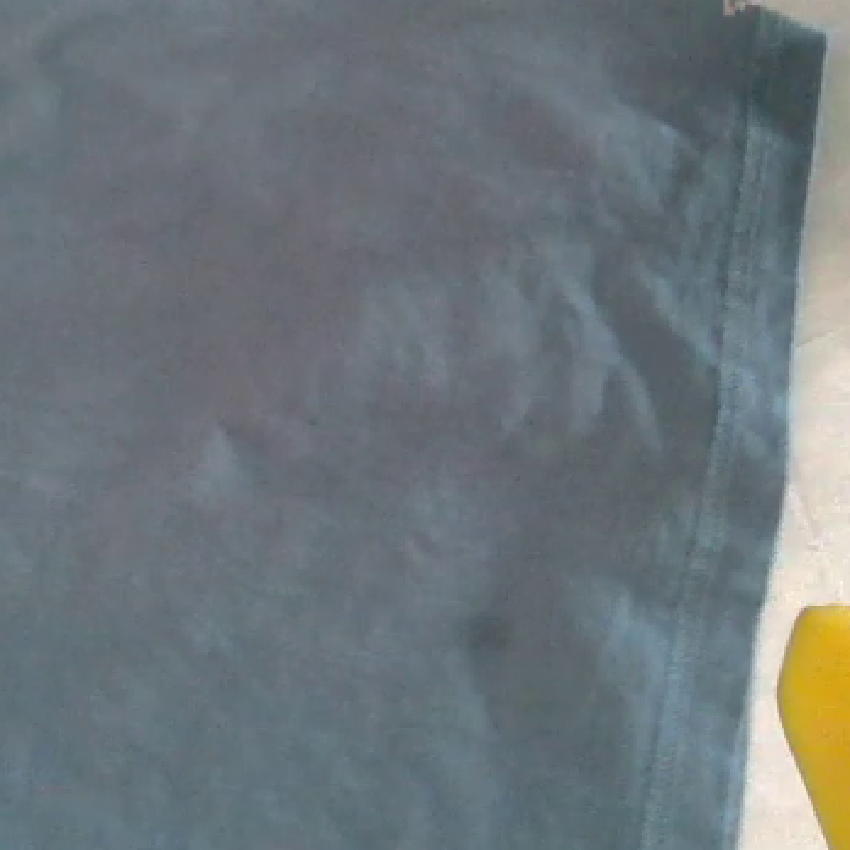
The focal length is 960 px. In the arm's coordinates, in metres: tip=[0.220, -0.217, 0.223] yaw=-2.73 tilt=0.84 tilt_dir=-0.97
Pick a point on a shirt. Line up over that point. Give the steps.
Shirt: at (211, 326)
Where the gripper would land: (439, 663)
Offset right in the picture ≈ -0.070 m
Offset up in the picture ≈ 0.109 m
Picture right, in the arm's axes = (cos(yaw), sin(yaw)) = (cos(-2.73), sin(-2.73)) = (-0.916, -0.400)
Picture up, in the arm's axes = (-sin(yaw), cos(yaw)) = (0.400, -0.916)
Move = offset right × picture right + offset up × picture up = -0.070 × (-0.916, -0.400) + 0.109 × (0.400, -0.916) = (0.108, -0.072) m
Goal = tip + move = (0.220, -0.217) + (0.108, -0.072) = (0.328, -0.289) m
Distance to move = √(0.108² + (-0.072)²) = 0.130 m
Lined up to begin with (within 0.02 m)? 0.130 ≥ 0.02, so no
